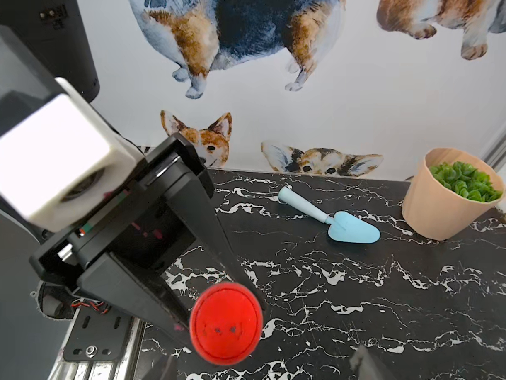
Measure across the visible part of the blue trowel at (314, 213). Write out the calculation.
Actual size ≈ 19.2 cm
Endpoints: (278, 195), (373, 242)
Size in pixels = √((373 - 278)² + (242 - 195)²) = 106 px
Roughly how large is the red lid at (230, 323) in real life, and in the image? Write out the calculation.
Actual size ≈ 3.1 cm
Endpoints: (190, 323), (262, 323)
Size in pixels = 262 - 190 = 72 px
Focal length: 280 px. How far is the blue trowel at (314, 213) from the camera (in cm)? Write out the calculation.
Depth = focal length × actual size / size in pixels = 280 × 19.2 / 106 = 50.7 cm
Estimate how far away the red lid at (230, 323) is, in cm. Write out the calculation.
Depth = focal length × actual size / size in pixels = 280 × 3.1 / 72 = 12.1 cm
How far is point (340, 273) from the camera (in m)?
0.475
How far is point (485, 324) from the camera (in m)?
0.444
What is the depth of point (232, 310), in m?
0.123
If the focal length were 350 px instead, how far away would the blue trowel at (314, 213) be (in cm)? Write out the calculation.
Depth = focal length × actual size / size in pixels = 350 × 19.2 / 106 = 63.4 cm
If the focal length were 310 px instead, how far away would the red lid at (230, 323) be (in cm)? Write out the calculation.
Depth = focal length × actual size / size in pixels = 310 × 3.1 / 72 = 13.3 cm
